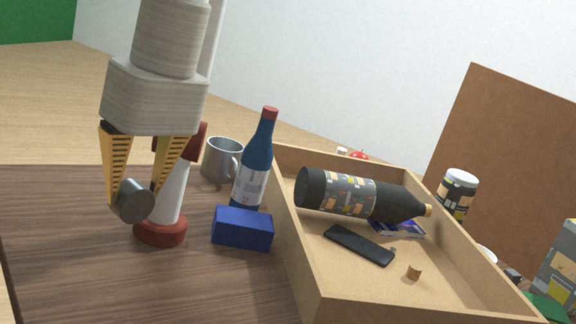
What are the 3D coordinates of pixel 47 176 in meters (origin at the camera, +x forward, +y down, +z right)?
(0.998, 0.027, -0.451)

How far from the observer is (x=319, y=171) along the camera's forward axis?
1.112m

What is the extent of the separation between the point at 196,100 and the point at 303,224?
0.647 m

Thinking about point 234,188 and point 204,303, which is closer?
point 204,303

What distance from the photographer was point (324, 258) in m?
1.002

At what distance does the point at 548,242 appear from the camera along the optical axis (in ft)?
4.701

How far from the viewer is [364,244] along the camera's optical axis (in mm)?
1078

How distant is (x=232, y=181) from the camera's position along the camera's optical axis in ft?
3.918

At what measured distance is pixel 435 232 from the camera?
1.205 metres

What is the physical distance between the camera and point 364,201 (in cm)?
111.6

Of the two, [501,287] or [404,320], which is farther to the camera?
[501,287]

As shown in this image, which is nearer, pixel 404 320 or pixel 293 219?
pixel 404 320

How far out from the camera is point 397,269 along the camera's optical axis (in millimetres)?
1039

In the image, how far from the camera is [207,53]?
0.769 metres

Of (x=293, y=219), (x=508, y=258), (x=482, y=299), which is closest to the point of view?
(x=293, y=219)

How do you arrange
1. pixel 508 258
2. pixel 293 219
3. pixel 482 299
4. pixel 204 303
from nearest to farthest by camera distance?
pixel 204 303
pixel 293 219
pixel 482 299
pixel 508 258

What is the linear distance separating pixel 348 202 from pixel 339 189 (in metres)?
0.035

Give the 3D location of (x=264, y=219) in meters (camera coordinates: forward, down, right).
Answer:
(0.982, 0.106, -0.043)

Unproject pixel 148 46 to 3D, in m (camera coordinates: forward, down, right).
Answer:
(0.452, -0.098, -0.119)

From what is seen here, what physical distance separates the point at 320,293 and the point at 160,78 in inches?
17.04

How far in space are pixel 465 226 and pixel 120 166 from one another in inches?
53.48

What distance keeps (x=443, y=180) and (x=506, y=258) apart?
444 millimetres

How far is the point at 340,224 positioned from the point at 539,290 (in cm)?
43.3
